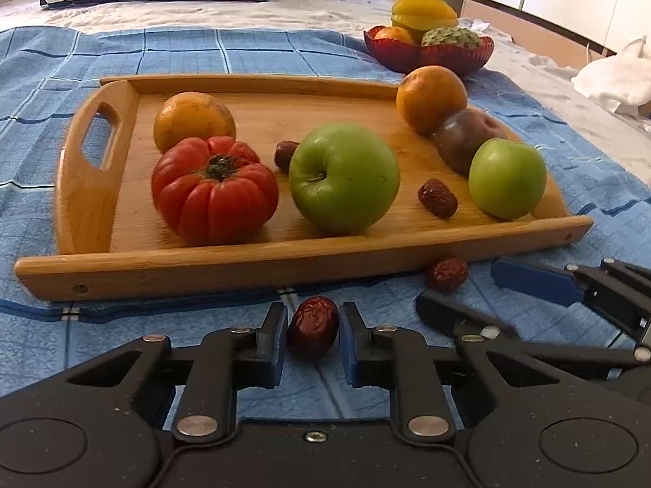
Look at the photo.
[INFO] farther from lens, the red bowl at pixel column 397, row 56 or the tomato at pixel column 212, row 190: red bowl
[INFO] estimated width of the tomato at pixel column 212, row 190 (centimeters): 5.9
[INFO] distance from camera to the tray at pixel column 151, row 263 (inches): 6.3
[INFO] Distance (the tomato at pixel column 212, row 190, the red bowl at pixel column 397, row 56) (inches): 18.5
